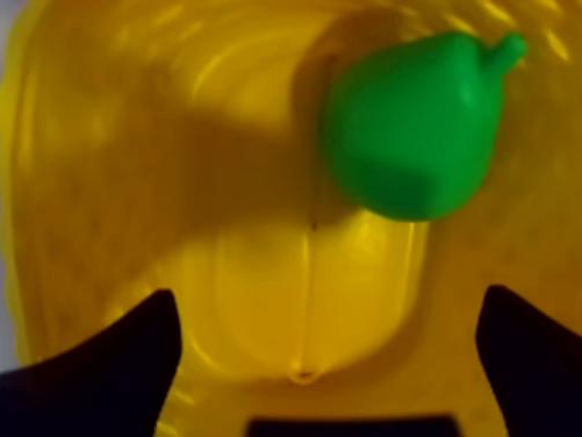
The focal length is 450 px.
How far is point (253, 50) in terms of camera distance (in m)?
0.179

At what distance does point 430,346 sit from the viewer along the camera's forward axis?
220 mm

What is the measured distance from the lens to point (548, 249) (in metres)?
0.150

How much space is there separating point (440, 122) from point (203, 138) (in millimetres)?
102

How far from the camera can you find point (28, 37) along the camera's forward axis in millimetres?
82

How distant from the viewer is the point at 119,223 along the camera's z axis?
153 mm

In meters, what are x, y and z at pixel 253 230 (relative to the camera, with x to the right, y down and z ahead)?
(-0.017, 0.006, 0.208)

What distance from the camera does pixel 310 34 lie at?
178 mm

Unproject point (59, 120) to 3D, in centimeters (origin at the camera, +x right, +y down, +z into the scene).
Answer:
(-6.2, -2.6, 10.6)

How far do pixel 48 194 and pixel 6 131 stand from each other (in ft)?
0.085

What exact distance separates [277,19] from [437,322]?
0.534ft

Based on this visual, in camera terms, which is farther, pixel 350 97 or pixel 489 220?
pixel 489 220

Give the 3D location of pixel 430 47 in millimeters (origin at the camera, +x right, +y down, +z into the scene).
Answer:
(46, -58, 137)

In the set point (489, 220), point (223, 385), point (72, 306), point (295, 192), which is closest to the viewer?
point (72, 306)

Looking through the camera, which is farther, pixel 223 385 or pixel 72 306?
pixel 223 385

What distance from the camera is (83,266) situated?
131mm

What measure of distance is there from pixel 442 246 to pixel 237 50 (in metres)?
0.131

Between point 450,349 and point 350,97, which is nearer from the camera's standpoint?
point 350,97

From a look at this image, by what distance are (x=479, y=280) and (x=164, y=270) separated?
0.467 ft

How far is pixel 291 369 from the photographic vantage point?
23.0 centimetres

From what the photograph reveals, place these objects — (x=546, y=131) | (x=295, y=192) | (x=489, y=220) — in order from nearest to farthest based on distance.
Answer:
(x=546, y=131) < (x=489, y=220) < (x=295, y=192)

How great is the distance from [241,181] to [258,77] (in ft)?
0.155

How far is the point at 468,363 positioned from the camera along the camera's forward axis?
199 millimetres
